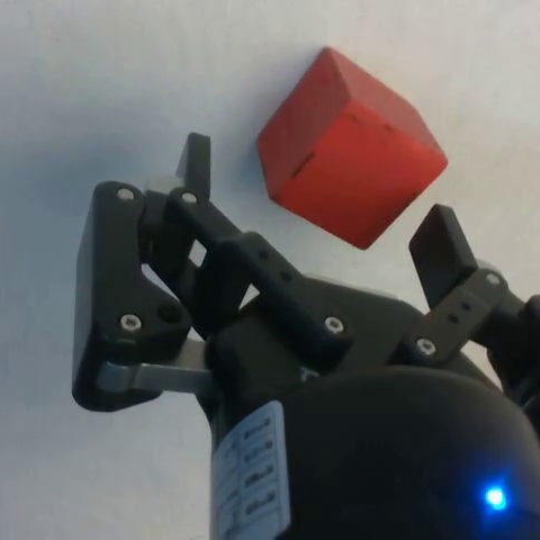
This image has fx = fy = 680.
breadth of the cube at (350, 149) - 7 cm
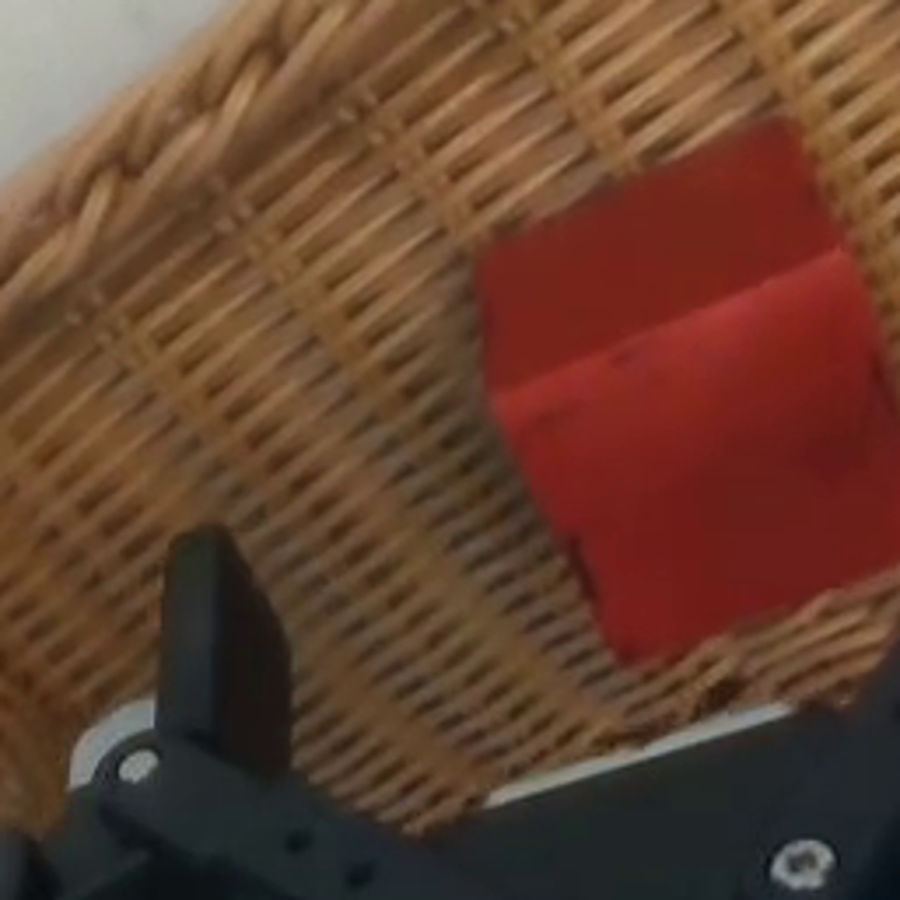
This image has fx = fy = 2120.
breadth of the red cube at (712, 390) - 5 cm
